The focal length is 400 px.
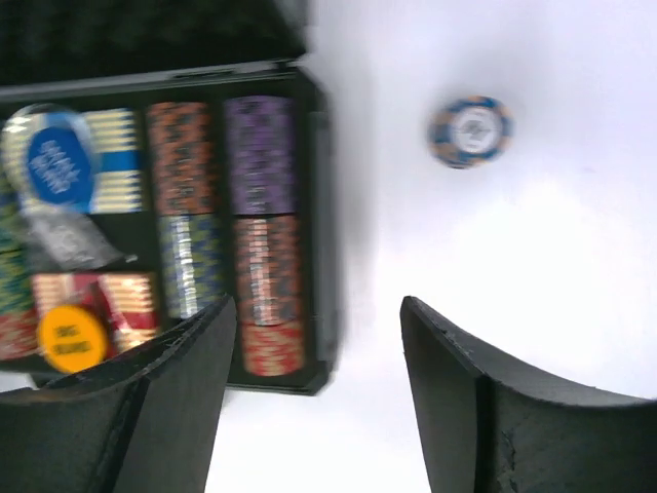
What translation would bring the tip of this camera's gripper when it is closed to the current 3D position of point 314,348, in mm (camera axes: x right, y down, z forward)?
(-5, 44, 113)

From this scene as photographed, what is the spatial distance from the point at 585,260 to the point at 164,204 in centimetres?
27.7

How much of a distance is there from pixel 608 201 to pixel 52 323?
0.379 meters

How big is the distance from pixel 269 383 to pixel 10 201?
0.730ft

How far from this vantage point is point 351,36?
0.890 ft

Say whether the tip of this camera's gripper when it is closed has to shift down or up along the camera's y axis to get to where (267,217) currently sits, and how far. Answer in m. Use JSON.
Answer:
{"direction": "up", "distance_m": 0.039}

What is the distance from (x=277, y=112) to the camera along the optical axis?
0.751 ft

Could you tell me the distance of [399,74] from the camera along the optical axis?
0.885ft

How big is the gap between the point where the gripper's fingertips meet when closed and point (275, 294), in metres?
0.100

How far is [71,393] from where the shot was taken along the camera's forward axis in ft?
0.207

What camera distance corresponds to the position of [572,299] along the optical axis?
0.275m

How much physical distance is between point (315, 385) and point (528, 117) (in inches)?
8.84

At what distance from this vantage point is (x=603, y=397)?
6.2 centimetres

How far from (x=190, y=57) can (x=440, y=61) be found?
0.159 meters

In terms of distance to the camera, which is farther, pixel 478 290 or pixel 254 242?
pixel 478 290

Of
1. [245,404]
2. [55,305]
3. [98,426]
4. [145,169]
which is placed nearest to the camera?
[98,426]

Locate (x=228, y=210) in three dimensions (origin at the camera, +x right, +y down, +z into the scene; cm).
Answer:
(-6.3, -2.5, 25.5)

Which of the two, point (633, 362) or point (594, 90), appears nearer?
point (594, 90)

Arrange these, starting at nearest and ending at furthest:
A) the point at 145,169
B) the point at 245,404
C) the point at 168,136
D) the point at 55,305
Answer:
1. the point at 168,136
2. the point at 145,169
3. the point at 55,305
4. the point at 245,404

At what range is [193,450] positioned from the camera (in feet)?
0.328

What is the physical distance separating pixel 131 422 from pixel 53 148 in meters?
0.245

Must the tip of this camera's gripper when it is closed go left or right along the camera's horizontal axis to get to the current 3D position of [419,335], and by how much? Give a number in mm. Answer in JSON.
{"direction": "right", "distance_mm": 31}

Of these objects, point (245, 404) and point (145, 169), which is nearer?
point (145, 169)

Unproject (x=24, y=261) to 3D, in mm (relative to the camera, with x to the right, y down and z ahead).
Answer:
(-221, 8, 288)

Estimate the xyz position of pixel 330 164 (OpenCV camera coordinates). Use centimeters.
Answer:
(0.1, -5.5, 26.1)

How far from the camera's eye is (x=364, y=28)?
0.881 feet

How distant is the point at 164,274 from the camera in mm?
270
